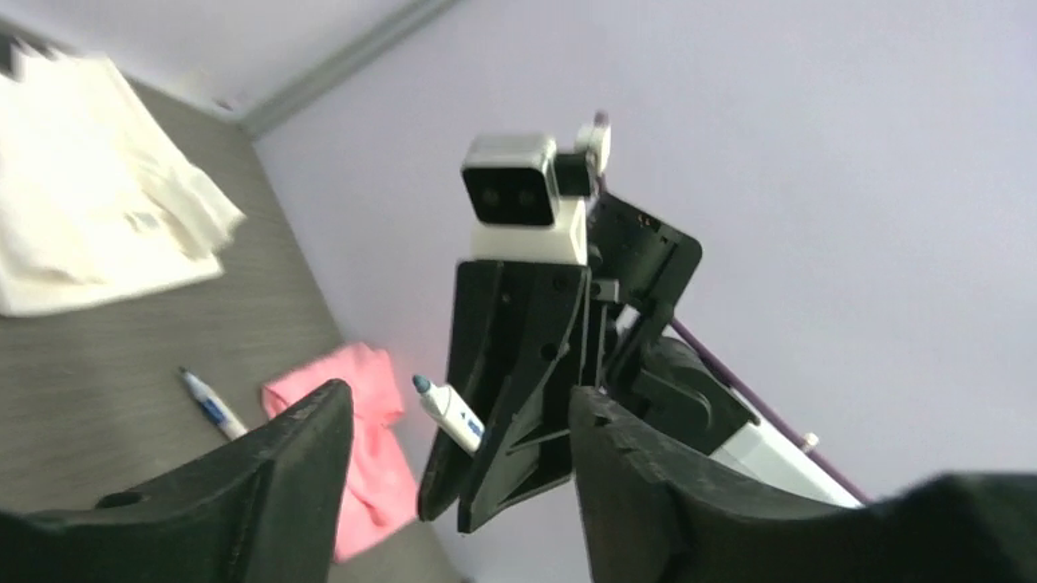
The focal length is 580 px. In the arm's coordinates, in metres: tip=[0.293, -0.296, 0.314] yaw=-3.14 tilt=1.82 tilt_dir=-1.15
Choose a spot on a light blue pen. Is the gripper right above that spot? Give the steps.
Light blue pen: at (219, 414)
Spot straight below the gripper: below the image
Gap right in the image ≈ 0.042 m
Gap up in the image ≈ 0.294 m
Image right, in the arm's axes = (cos(yaw), sin(yaw)) = (cos(-3.14), sin(-3.14)) = (-1.000, -0.002)
Image up, in the arm's axes = (-sin(yaw), cos(yaw)) = (0.002, -1.000)
Move = gap right * image right + gap up * image up = 0.042 * (-1.000, -0.002) + 0.294 * (0.002, -1.000) = (-0.041, -0.294) m
Target = tip + move = (0.293, -0.296) + (-0.041, -0.294) = (0.252, -0.590) m
Length of the move = sqrt((-0.041)^2 + (-0.294)^2) = 0.297 m
Lined up (within 0.02 m)? 0.297 >= 0.02, so no
